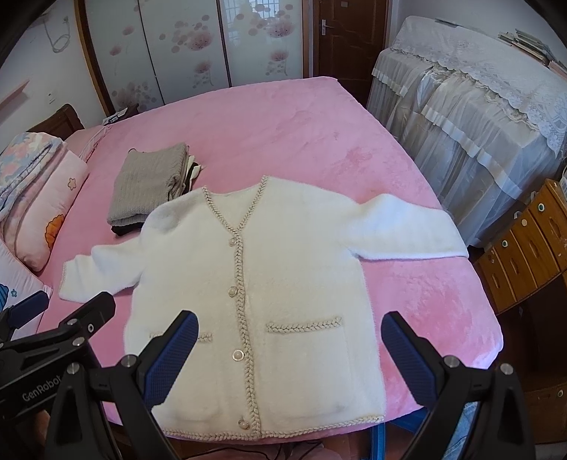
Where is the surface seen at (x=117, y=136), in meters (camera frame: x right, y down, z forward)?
(-1.104, -0.648, 1.145)

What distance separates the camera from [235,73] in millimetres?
1775

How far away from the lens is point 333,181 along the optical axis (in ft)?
2.185

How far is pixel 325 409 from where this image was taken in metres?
0.321

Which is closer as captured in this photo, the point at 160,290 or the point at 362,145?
the point at 160,290

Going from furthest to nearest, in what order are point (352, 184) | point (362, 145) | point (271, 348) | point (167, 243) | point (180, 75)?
point (180, 75) > point (362, 145) > point (352, 184) > point (167, 243) > point (271, 348)

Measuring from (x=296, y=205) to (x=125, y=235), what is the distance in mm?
550

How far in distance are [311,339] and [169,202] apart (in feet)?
1.645

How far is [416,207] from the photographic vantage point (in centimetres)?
58.6

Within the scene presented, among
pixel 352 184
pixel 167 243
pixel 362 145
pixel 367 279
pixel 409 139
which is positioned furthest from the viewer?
pixel 409 139

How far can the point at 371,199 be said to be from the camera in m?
0.580

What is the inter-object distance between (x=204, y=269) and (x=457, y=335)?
62.2cm

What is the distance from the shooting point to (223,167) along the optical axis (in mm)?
754

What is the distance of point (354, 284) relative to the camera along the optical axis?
47.3cm

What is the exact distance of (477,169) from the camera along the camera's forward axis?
0.813m

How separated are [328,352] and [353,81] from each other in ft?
10.209

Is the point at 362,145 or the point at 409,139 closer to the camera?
the point at 362,145

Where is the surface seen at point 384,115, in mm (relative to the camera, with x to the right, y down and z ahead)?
(818, -954, 1583)

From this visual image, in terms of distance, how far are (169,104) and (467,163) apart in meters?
1.900

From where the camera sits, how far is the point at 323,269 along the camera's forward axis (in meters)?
0.497

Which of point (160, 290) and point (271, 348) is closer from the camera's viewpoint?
point (271, 348)

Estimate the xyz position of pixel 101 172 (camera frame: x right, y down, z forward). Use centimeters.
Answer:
(-96.0, -32.5, 90.2)

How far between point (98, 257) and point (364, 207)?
784mm
